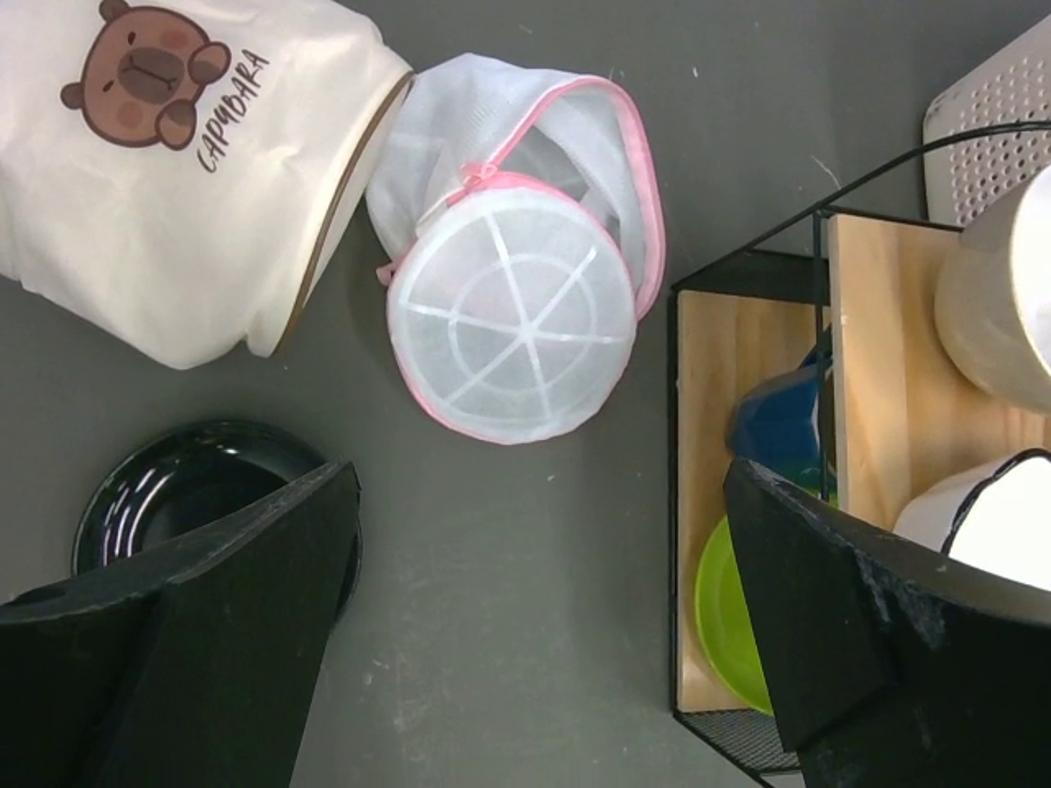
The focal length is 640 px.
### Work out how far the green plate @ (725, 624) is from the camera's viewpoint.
approx. 0.421 m

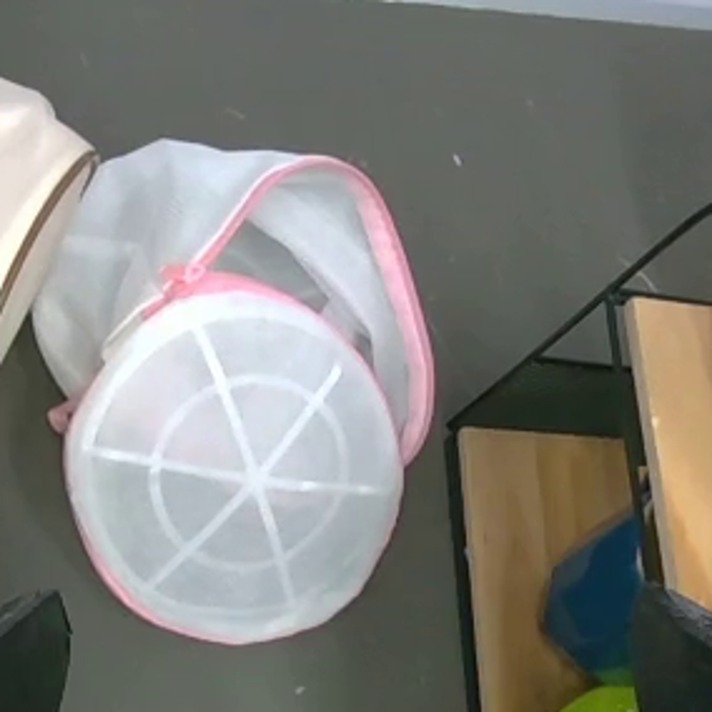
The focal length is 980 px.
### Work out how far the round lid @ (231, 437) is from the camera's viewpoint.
approx. 0.424 m

